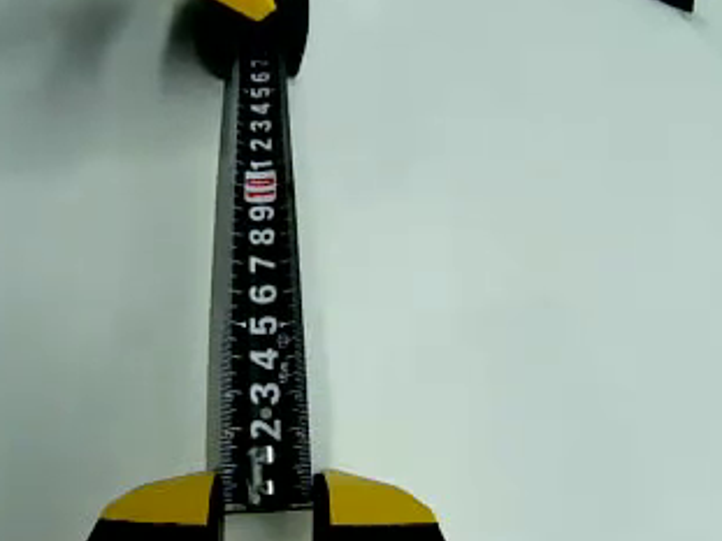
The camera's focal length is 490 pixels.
Input: What is the distance between the camera and the point at (196, 518)? Reply in plain English.
Output: The photo places the point at (196, 518) at a depth of 8.3 centimeters.
Input: Which of the point at (430, 275) and the point at (103, 358) is at the greater distance from the camera? Reply in plain English.
Output: Out of the point at (430, 275) and the point at (103, 358), the one further from the camera is the point at (430, 275).
Input: What is the direct line distance between the point at (103, 358) and the point at (147, 112)? Reply in plain English.
Output: The distance separating the point at (103, 358) and the point at (147, 112) is roughly 11.0 centimeters.
Input: Please give distance of the point at (423, 70) from the point at (196, 518). Reply in plain English.
Output: The estimated distance from the point at (196, 518) to the point at (423, 70) is 21.3 centimeters.
Input: Which is closer to where the photo was taken from, the point at (646, 323) or the point at (423, 70)? Reply in plain English.
Output: In the depth comparison of the point at (646, 323) and the point at (423, 70), the closer one is the point at (646, 323).
Input: Between the point at (147, 112) and the point at (618, 465), which is further from where the shot was taken? Reply in plain English.
Output: Comparing how far the point at (618, 465) and the point at (147, 112) are from the camera, the farther is the point at (147, 112).
Input: Tell me the distance between the point at (646, 323) and the point at (618, 465). Reply in plain English.
Output: The direct distance between the point at (646, 323) and the point at (618, 465) works out to 6.0 centimeters.
